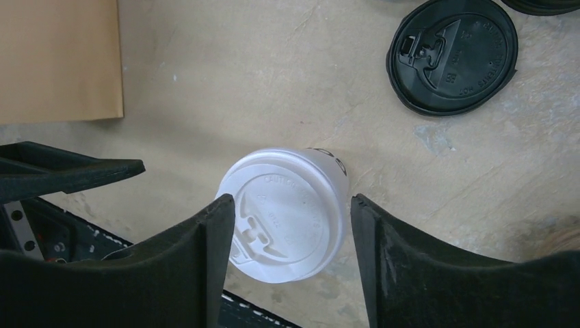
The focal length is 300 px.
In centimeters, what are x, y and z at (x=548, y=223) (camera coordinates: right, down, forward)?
(20.6, 4.4, 23.8)

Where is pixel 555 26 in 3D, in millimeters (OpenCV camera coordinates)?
(187, -103, 212)

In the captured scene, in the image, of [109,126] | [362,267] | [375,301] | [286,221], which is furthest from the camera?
[109,126]

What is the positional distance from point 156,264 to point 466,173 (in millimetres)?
255

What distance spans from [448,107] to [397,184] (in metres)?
0.080

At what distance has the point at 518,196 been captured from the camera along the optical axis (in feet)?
0.792

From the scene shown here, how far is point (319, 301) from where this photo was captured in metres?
0.325

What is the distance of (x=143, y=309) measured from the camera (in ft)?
0.201

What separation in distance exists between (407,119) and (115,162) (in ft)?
0.725

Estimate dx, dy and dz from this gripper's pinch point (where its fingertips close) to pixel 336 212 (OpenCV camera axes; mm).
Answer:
(26, 10, 27)

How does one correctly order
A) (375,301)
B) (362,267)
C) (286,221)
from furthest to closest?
(286,221) → (362,267) → (375,301)

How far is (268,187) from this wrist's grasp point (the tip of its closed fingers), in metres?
0.035

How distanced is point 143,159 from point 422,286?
368mm

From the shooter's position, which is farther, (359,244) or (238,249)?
(238,249)

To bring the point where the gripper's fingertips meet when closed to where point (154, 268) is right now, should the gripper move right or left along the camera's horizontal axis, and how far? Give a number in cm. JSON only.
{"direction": "left", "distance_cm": 3.0}

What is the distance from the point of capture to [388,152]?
268 millimetres

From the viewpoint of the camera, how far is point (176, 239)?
3.43 inches

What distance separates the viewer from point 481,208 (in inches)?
9.92

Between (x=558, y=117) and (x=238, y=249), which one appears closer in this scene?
(x=238, y=249)

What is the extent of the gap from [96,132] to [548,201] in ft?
1.599

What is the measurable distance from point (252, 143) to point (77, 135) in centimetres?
25.9

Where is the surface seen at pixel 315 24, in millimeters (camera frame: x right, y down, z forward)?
(18, -130, 265)

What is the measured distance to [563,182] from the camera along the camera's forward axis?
0.753 feet

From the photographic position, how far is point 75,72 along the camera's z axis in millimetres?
294

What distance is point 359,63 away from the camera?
0.852ft

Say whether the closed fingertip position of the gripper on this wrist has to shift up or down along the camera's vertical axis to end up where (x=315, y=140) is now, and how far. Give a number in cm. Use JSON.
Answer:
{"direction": "up", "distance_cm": 4.3}

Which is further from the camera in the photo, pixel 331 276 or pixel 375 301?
pixel 331 276
